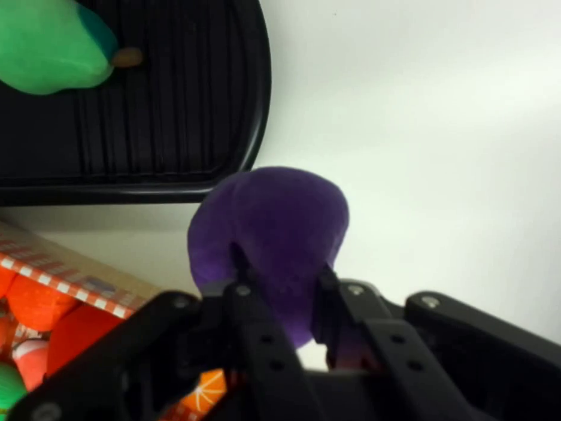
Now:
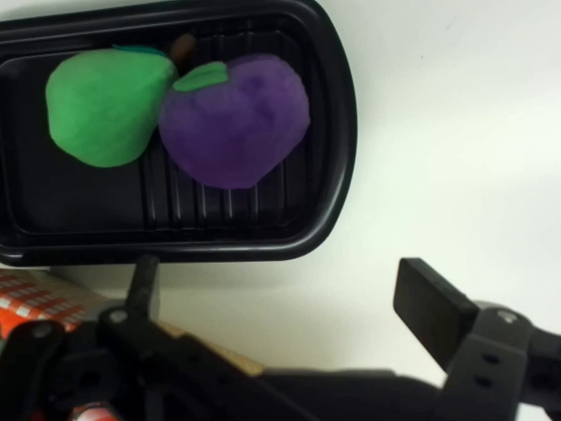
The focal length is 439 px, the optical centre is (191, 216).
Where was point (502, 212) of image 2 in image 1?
[404, 162]
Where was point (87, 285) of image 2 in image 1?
[28, 229]
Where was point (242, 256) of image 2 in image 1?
[168, 198]
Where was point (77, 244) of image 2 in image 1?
[15, 186]
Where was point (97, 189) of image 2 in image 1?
[36, 135]
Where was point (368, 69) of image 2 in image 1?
[288, 24]
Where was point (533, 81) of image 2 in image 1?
[434, 40]
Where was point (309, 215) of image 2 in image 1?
[230, 161]
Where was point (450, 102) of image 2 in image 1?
[361, 58]
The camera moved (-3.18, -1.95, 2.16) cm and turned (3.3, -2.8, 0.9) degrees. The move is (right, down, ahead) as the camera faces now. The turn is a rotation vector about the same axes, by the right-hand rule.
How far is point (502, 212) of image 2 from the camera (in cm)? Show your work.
Match in image 1: (404, 162)
Lens distortion: small
With the camera's turn undone = (404, 162) rotated by (-3.3, 2.8, -0.9) degrees = (429, 183)
Disparity in x = 429 - 502 = -73 px
Pixels from centre = 429 - 191 = 238 px
Depth = (focal length * move right - pixels from centre * move ahead) / disparity = (439 * (-3.18) - 238 * 2.16) / (-73) = (-1396.02 - 514.08) / (-73) = -1910.1 / (-73) = 26.2 cm
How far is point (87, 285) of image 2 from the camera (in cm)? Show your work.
Match in image 1: (28, 229)
Lens distortion: small
With the camera's turn undone = (28, 229) rotated by (-3.3, 2.8, -0.9) degrees = (52, 256)
Disparity in x = 52 - 87 = -35 px
Pixels from centre = 52 - 191 = -139 px
Depth = (focal length * move right - pixels from centre * move ahead) / disparity = (439 * (-3.18) - (-139) * 2.16) / (-35) = (-1396.02 - (-300.24)) / (-35) = -1095.78 / (-35) = 31.3 cm
